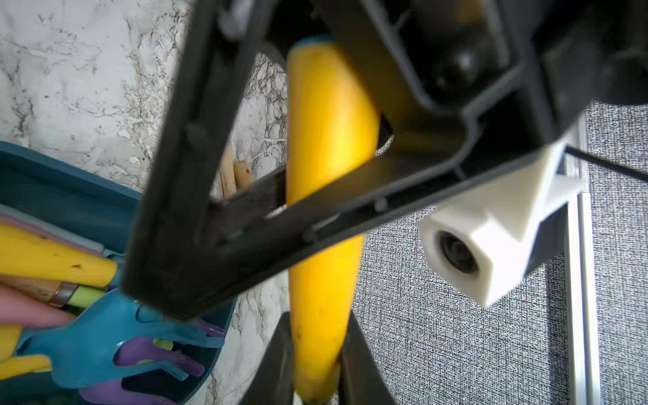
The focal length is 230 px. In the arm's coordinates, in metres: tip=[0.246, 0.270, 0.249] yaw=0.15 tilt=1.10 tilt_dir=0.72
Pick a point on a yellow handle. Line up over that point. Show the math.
Yellow handle: at (334, 138)
Where the gripper would land: (106, 255)
Error right in the image ≈ -0.041 m (as if seen from straight overhead; perspective puts the point's pixel right of the landing spot)
Error up in the image ≈ 0.060 m
Image right, in the arm's axes = (cos(yaw), sin(yaw)) = (cos(0.15), sin(0.15)) = (0.989, 0.149)
Image up, in the arm's axes = (-sin(yaw), cos(yaw)) = (-0.149, 0.989)
Move = error right * image right + error up * image up = -0.041 * (0.989, 0.149) + 0.060 * (-0.149, 0.989) = (-0.049, 0.053) m
Goal = tip + move = (0.246, 0.270) + (-0.049, 0.053) = (0.197, 0.323) m
Distance to move = sqrt((-0.049)^2 + 0.053^2) = 0.072 m
Lined up before moving (within 0.02 m)? 0.072 >= 0.02, so no
